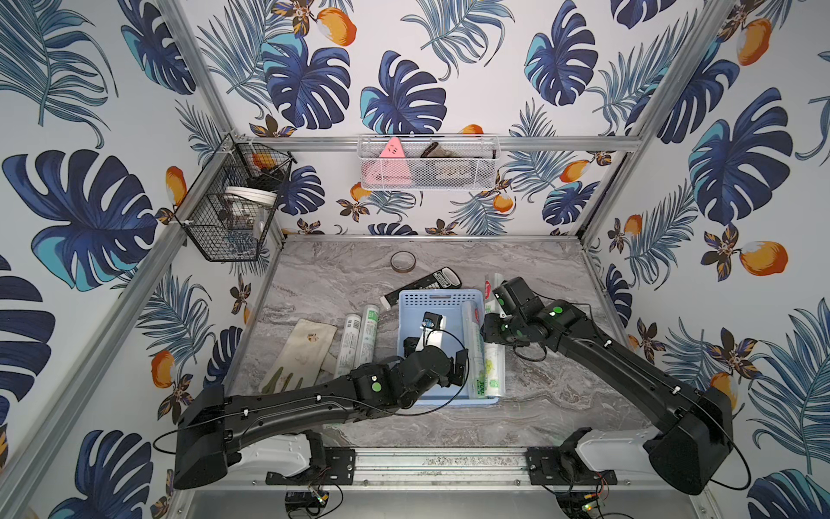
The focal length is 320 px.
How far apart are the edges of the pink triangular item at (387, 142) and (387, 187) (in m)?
0.122
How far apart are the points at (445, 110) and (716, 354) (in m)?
0.888
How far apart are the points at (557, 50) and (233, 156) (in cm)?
89.5
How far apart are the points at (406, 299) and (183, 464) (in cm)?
66.2
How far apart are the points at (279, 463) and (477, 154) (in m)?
0.892
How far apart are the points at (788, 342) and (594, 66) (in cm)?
72.9
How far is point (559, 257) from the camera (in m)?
1.177
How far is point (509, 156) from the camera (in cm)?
102.1
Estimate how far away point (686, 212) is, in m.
0.806
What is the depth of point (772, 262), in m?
0.606
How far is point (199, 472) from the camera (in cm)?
41.3
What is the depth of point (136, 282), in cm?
60.7
